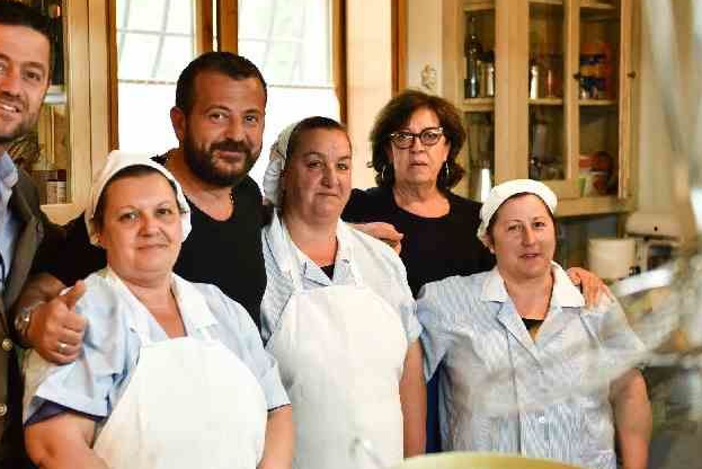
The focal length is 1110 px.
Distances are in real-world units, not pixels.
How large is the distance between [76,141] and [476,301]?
3.78 feet

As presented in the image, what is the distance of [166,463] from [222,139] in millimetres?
683

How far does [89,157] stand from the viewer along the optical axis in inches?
114

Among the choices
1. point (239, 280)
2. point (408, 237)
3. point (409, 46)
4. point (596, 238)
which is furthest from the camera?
point (596, 238)

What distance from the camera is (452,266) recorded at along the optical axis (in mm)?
2689

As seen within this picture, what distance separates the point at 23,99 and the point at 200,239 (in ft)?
1.50

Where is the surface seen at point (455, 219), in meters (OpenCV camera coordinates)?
(0.26, -0.04, 2.77)

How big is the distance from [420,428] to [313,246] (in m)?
0.49

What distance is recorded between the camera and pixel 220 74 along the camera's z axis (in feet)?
7.23

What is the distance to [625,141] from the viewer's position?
4.50 metres

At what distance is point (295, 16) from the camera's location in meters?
3.97

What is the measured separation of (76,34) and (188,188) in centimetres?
92

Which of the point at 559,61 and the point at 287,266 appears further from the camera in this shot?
the point at 559,61

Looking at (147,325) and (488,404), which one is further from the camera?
(488,404)

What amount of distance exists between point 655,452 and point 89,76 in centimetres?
181

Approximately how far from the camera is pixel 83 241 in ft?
6.90

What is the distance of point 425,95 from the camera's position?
112 inches

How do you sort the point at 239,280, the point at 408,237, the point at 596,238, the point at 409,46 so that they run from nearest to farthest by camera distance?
1. the point at 239,280
2. the point at 408,237
3. the point at 409,46
4. the point at 596,238

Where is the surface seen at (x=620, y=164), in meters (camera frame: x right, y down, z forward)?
(1.06, -0.28, 4.49)

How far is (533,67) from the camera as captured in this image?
13.6 ft

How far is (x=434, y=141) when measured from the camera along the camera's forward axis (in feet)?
9.02

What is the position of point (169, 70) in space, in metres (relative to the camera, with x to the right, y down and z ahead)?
(-0.58, -0.52, 3.52)

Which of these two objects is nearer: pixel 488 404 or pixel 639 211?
pixel 488 404
